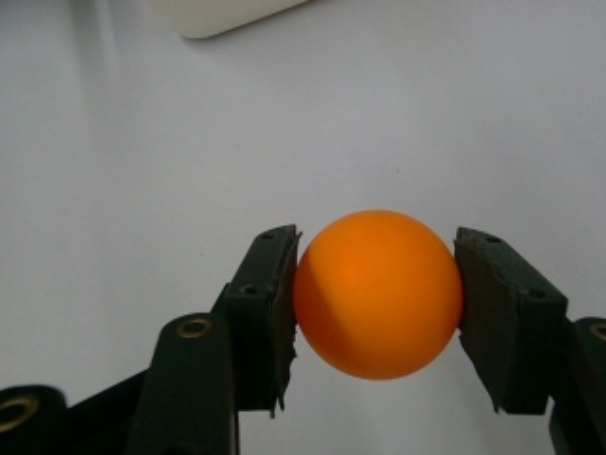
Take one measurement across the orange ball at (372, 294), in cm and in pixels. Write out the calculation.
True span ~ 3.6 cm
Edges: (294, 294), (461, 294)
Apparent span = 461 - 294 = 167 px
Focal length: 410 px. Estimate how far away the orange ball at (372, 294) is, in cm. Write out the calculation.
Depth = focal length * true span / apparent span = 410 * 3.6 / 167 = 8.8 cm
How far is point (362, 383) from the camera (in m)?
0.208
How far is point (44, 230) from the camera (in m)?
0.262
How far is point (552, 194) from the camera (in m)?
0.232
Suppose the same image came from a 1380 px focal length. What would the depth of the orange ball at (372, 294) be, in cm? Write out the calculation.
Depth = focal length * true span / apparent span = 1380 * 3.6 / 167 = 29.7 cm
